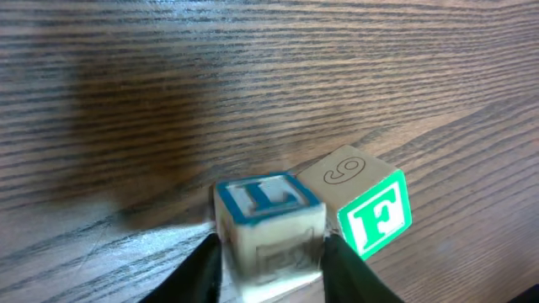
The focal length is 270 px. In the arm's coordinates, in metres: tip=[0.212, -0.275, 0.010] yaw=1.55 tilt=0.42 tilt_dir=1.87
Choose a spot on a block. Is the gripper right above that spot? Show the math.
Block: at (358, 184)
Where the gripper would land: (267, 249)
Gap right in the picture ≈ 0.034 m
Gap up in the picture ≈ 0.021 m
Picture right, in the arm's axes = (cos(yaw), sin(yaw)) = (cos(1.55), sin(1.55)) = (0.021, 1.000)
Picture up, in the arm's axes = (-sin(yaw), cos(yaw)) = (-1.000, 0.021)
Move = gap right × picture right + gap up × picture up = 0.034 × (0.021, 1.000) + 0.021 × (-1.000, 0.021) = (-0.020, 0.034) m
Target = tip + move = (0.212, -0.275) + (-0.020, 0.034) = (0.192, -0.241) m
Length of the move = √((-0.020)² + 0.034²) = 0.039 m
Lined up (within 0.02 m)? 0.039 ≥ 0.02, so no
